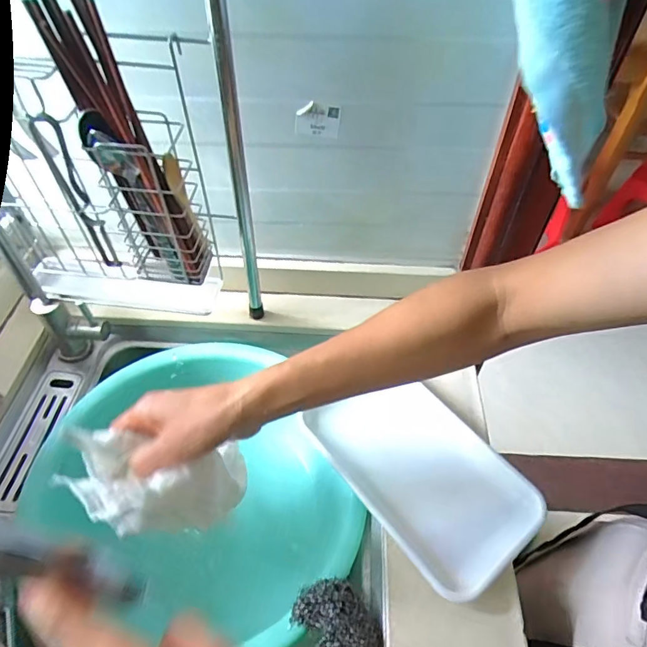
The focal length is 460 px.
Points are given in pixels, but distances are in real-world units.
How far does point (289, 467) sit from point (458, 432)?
230 mm

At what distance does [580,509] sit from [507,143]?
113.2 centimetres

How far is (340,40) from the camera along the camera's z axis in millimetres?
399

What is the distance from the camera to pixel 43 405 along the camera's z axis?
54.2 centimetres

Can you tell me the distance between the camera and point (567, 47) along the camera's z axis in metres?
0.252

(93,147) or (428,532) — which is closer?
(93,147)

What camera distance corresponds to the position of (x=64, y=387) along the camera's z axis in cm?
55.6

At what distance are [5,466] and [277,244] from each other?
391 millimetres

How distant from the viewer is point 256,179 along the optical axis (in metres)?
0.502

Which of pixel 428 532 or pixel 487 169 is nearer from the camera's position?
pixel 428 532

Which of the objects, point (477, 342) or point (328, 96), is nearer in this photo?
point (477, 342)

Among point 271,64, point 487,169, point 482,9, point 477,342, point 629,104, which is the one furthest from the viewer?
point 629,104

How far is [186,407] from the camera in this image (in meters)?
0.342

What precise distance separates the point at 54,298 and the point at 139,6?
1.025ft

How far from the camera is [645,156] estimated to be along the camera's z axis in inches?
74.96

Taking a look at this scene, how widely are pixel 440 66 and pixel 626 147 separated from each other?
6.196 feet

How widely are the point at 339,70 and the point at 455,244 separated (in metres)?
0.245

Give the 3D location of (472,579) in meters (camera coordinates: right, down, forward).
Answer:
(0.127, 0.218, 0.391)

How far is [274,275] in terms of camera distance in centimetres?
59.2

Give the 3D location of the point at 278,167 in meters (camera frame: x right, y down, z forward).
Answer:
(-0.048, -0.167, 0.492)

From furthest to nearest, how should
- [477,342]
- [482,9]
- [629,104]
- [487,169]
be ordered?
[629,104] > [487,169] > [482,9] > [477,342]

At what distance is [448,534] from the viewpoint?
424mm

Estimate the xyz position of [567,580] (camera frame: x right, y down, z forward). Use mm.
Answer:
(230, 243, 432)
